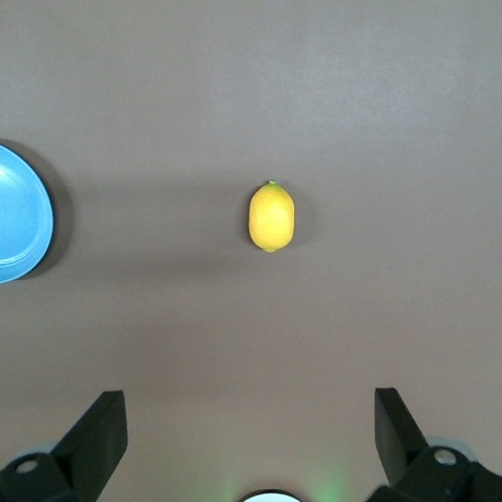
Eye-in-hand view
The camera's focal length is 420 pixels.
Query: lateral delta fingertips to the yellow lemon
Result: 0.3 centimeters right
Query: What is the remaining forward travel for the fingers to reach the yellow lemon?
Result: around 37.2 centimeters
